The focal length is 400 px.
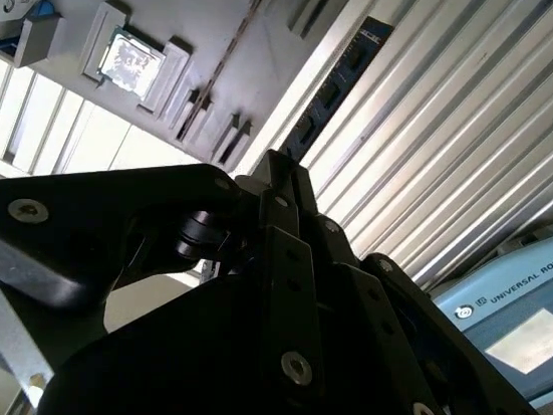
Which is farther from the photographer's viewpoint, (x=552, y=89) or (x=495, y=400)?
(x=552, y=89)

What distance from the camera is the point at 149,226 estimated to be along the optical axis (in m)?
0.091

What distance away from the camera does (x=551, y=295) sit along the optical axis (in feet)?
1.197

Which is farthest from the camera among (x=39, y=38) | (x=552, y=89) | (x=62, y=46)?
(x=552, y=89)

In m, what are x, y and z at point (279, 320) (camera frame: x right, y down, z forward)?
(0.000, 0.020, 0.072)

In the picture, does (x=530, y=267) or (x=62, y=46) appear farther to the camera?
(x=530, y=267)

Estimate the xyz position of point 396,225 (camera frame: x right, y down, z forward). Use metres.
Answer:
(0.109, 0.016, 0.364)

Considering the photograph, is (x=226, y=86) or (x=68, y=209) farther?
(x=226, y=86)

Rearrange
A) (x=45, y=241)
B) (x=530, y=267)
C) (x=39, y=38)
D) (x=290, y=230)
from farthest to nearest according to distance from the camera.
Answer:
(x=530, y=267) → (x=39, y=38) → (x=290, y=230) → (x=45, y=241)

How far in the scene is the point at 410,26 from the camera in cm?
27.6

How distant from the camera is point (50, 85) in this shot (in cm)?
28.9

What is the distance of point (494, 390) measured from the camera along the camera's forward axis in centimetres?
8.7

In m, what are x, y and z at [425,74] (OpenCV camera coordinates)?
(0.110, -0.098, 0.294)

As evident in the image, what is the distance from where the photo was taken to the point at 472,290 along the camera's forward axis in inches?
14.08

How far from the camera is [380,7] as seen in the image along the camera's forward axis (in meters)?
0.269

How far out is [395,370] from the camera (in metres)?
0.073

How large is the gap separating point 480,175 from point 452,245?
74 mm

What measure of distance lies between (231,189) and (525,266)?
329mm

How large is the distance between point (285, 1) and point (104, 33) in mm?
124

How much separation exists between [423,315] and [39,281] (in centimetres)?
8.8

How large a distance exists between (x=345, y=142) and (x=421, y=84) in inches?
2.74

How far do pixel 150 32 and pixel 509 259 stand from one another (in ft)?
1.112

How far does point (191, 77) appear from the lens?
0.285 m
